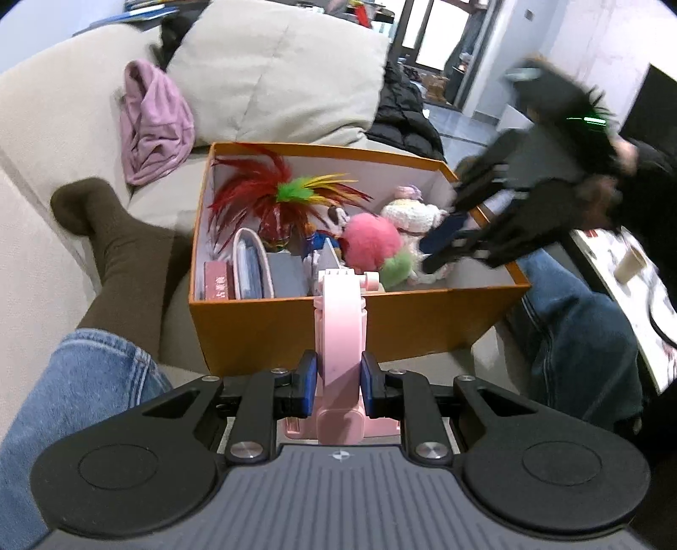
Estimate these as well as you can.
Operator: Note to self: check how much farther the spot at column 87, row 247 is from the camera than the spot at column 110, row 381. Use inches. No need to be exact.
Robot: 5 inches
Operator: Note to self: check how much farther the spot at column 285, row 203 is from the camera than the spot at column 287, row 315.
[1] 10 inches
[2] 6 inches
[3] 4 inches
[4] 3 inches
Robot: 3
